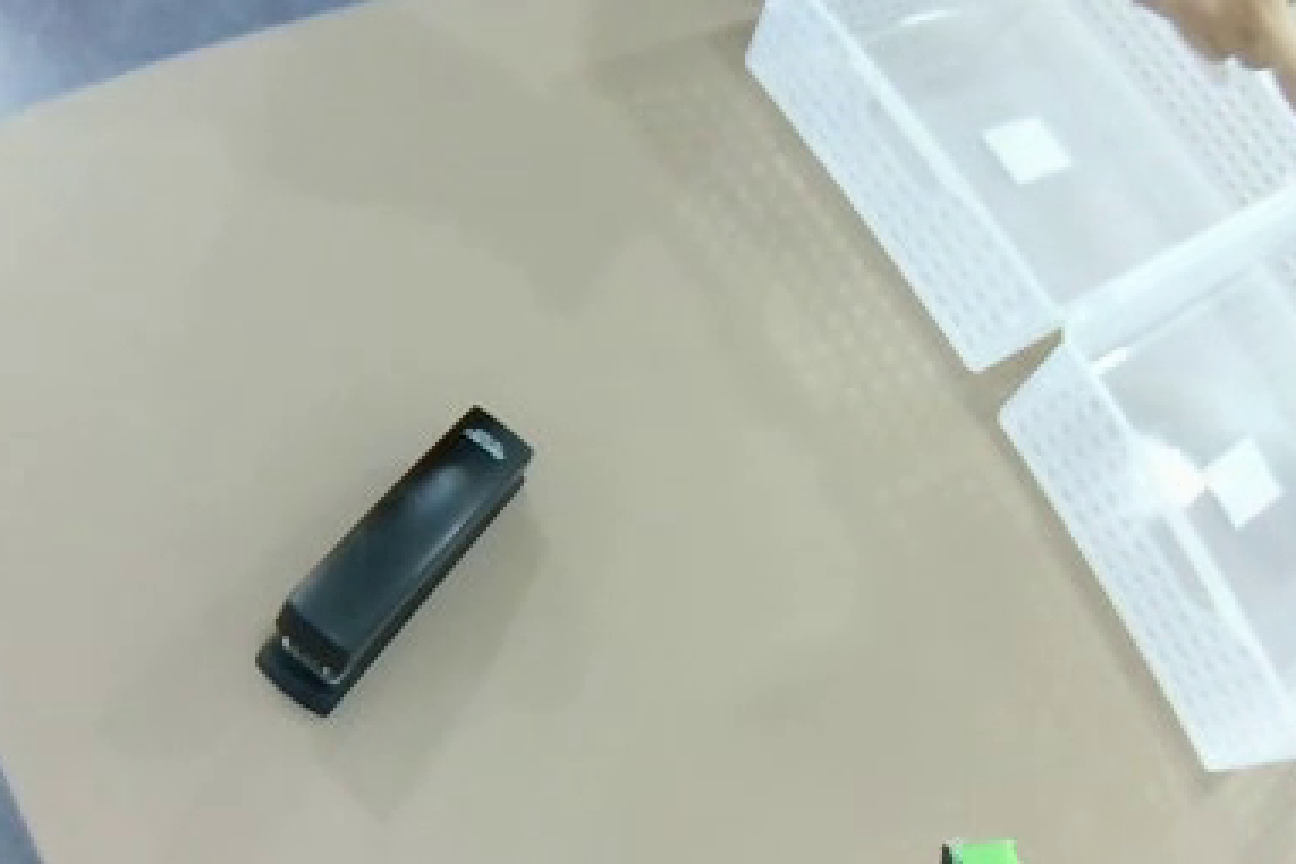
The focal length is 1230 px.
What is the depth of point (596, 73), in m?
0.552
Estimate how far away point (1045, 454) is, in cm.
50.5
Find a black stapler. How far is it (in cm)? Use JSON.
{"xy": [409, 539], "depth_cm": 39.9}
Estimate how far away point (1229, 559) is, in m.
0.528
